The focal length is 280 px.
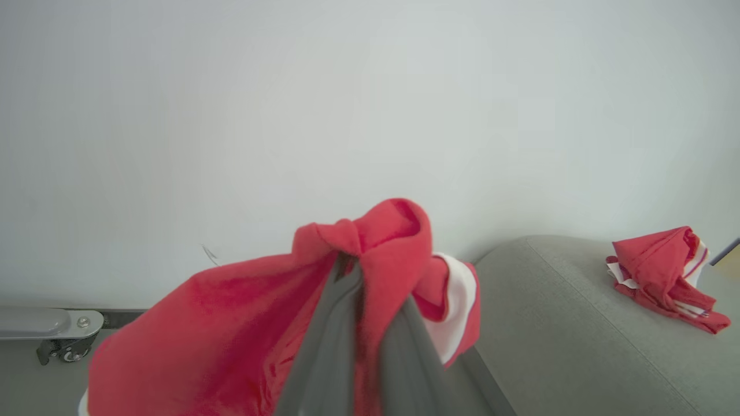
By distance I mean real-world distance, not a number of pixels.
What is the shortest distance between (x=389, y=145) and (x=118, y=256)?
42.4 cm

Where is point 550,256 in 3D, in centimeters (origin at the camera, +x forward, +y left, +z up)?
(50.3, -32.1, -9.7)

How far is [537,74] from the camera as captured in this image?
0.426 m

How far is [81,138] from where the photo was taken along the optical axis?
0.305m

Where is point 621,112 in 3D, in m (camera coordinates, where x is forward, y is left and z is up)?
(0.517, -0.473, 0.169)

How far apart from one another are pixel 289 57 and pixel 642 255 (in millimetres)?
564

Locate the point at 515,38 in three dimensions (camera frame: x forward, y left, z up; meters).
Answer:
(0.385, -0.201, 0.227)

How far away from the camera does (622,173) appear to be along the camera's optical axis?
0.623 m

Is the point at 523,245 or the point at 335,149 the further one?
the point at 523,245

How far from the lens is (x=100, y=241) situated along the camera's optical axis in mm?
377

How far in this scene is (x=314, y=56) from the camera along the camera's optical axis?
1.087 feet

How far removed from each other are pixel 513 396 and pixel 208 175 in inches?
23.52

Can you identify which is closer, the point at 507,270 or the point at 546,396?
the point at 546,396

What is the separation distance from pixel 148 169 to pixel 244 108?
0.465 feet

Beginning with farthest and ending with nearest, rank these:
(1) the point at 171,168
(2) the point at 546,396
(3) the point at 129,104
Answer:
1. (2) the point at 546,396
2. (1) the point at 171,168
3. (3) the point at 129,104

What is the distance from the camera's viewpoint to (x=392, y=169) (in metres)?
0.450

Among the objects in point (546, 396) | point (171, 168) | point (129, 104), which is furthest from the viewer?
point (546, 396)

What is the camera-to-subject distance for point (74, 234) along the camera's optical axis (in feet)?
1.183

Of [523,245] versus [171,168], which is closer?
[171,168]

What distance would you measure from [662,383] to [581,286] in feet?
0.498

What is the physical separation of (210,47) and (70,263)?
0.365m

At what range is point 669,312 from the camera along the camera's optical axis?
392 millimetres

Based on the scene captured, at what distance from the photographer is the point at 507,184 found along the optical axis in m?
0.541
